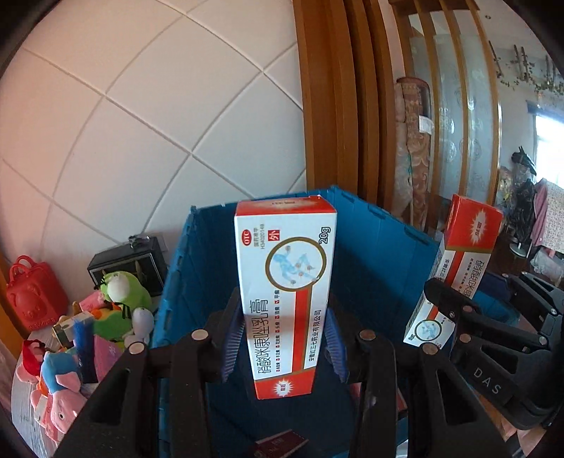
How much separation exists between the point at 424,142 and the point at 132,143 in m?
1.313

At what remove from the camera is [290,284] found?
0.096 m

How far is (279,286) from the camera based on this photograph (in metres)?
0.096

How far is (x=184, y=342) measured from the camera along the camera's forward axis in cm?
7.0

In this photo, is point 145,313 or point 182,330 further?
point 145,313

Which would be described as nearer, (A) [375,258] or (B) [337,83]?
(A) [375,258]

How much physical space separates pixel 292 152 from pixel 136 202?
0.607 meters

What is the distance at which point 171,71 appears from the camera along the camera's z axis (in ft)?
1.587

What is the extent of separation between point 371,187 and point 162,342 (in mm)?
934

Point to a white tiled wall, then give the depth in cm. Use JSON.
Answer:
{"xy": [140, 105], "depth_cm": 48.8}

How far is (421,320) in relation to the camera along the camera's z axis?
0.138 meters

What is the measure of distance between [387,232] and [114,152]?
799 mm

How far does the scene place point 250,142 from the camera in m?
0.718

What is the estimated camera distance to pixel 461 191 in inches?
36.10

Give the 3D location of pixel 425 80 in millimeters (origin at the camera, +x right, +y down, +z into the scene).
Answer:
(893, -981, 841)

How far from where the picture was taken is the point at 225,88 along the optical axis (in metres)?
0.594

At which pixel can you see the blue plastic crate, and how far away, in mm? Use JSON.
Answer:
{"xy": [373, 240], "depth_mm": 417}

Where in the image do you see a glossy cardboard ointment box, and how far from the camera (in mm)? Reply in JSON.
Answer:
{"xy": [285, 292], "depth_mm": 97}

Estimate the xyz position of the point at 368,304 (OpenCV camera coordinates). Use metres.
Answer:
(0.197, 0.149, 0.447)

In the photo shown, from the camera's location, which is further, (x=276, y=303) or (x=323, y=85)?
(x=323, y=85)
